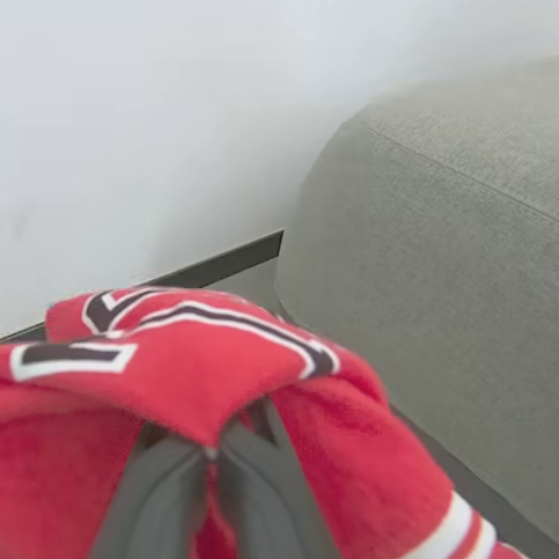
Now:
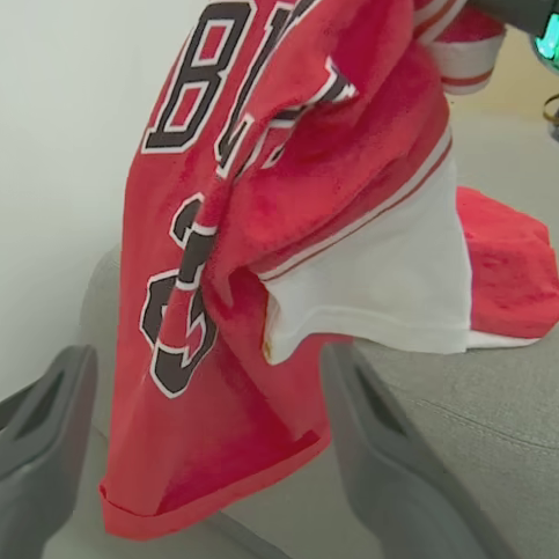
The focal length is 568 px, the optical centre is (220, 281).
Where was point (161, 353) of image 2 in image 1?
moved
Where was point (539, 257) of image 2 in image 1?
out of view
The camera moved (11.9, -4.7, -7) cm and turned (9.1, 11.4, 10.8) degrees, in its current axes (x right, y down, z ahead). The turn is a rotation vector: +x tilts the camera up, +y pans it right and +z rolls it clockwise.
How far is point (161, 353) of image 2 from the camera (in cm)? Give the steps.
Match in image 1: it moved, so can't triangulate
Depth ≈ 22.0 cm
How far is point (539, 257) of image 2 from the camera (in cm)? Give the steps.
Match in image 1: out of view, so can't triangulate
Depth ≈ 43.1 cm
